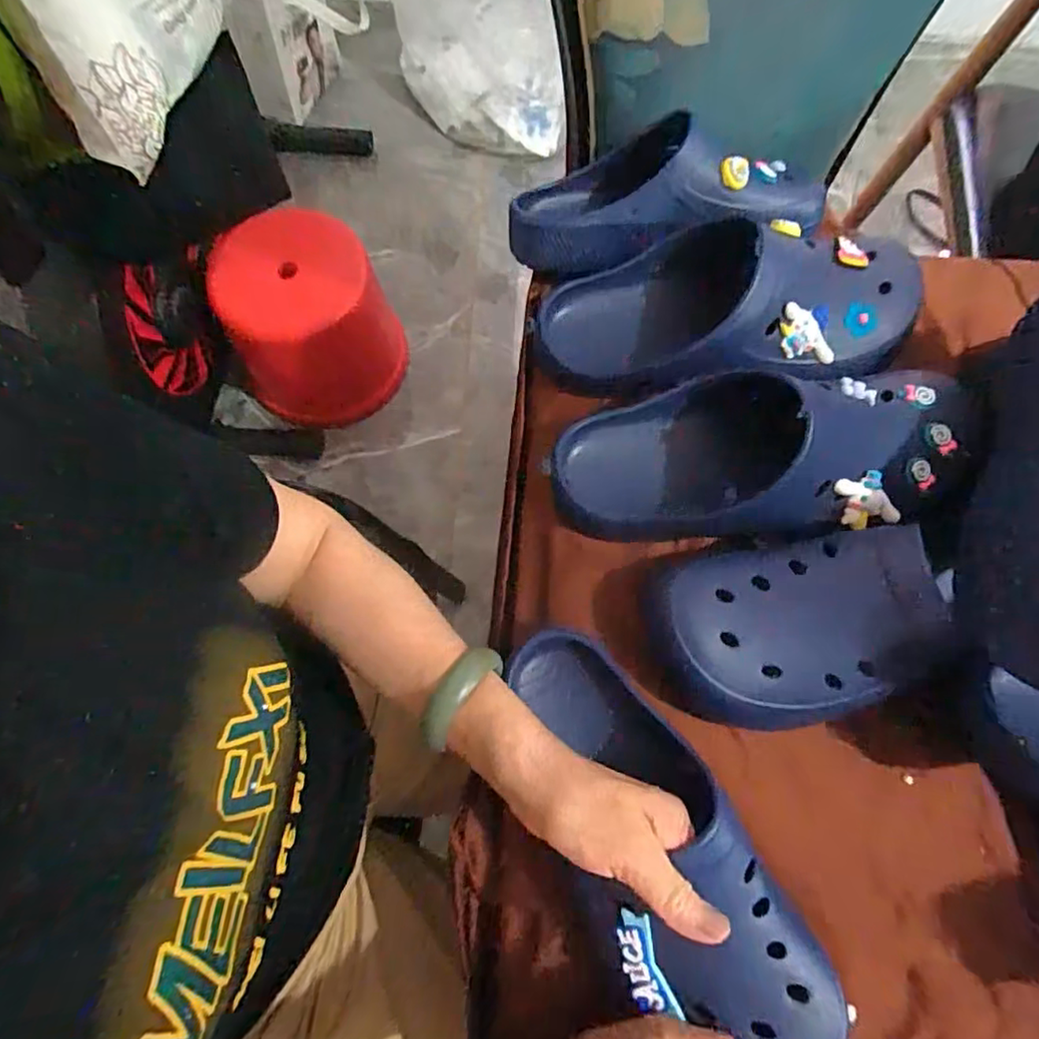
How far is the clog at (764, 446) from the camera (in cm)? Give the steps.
Edge pixels: (551, 465), (977, 443)
True span ≈ 30.1 cm
Span in pixels = √((977 - 551)² + (465 - 443)²) = 427 px
Focal length ≈ 610 px
Distance from the camera = focal length · true span / span in pixels = 610 · 30.1 / 427 = 43.0 cm
